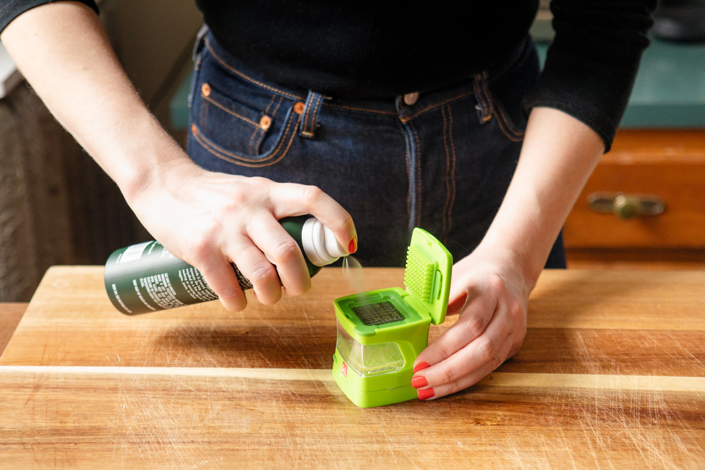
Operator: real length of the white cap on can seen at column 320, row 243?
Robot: 36 mm
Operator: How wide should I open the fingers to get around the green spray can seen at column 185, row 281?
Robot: 56 mm
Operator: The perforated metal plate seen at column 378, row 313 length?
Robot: 36 mm
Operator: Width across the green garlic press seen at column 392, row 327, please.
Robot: 76 mm
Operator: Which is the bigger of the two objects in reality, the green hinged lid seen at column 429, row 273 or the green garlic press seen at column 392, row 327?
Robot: The green garlic press
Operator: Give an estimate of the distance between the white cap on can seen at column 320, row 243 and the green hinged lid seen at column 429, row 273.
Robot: 82 mm
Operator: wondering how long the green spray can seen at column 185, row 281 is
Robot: 183 mm
